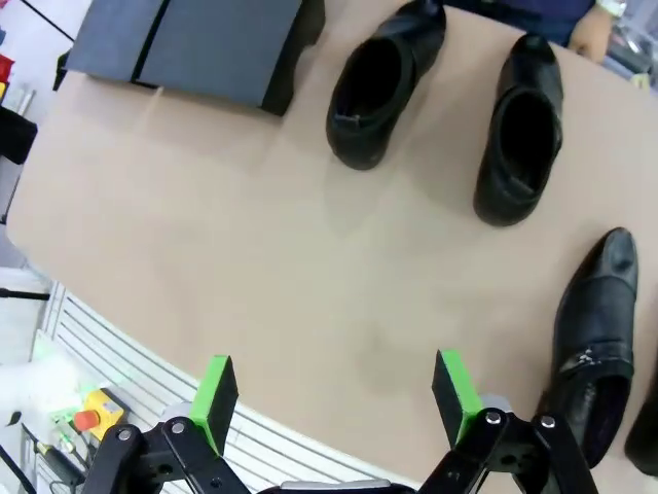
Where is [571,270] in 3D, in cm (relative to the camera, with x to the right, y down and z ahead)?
(27.7, 1.7, 36.4)

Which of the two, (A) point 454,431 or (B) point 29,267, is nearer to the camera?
(A) point 454,431

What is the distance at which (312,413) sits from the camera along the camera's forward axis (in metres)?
0.40

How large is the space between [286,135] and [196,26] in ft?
0.65

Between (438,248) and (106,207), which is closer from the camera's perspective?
(438,248)

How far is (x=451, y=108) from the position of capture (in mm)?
410

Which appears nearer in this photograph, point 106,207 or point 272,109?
point 272,109

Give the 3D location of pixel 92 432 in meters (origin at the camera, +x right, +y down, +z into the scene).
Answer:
(-0.446, 0.336, 0.550)

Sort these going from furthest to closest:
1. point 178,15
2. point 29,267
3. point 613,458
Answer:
point 29,267
point 178,15
point 613,458

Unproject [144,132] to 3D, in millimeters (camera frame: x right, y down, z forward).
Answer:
(-276, -184, 495)

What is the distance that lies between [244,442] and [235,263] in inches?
12.39

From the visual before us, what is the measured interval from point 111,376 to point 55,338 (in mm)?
196

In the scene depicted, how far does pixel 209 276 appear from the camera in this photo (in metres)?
0.45

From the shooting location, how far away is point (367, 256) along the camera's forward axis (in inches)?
16.18

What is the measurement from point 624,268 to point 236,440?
0.60 metres

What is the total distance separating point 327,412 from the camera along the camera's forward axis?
40.0cm

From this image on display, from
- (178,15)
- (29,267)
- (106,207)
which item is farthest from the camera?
(29,267)

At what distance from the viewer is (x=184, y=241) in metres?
0.46

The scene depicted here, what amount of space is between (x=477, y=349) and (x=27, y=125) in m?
2.05

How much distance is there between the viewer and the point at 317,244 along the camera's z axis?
42.3 centimetres

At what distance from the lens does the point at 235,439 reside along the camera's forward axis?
55.2cm

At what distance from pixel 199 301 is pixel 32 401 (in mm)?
445

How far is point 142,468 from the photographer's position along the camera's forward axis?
0.08 meters
